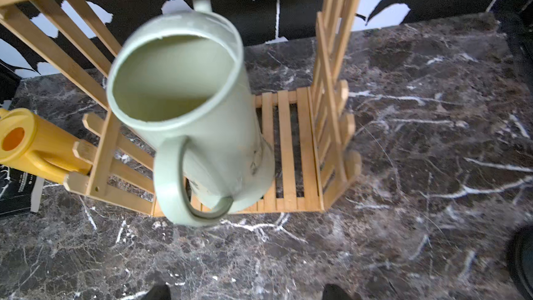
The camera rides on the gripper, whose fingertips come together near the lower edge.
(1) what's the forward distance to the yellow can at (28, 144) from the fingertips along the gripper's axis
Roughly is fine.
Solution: I'd say 0.25 m.
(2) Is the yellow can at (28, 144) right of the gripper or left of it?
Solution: Left, judging by the image.
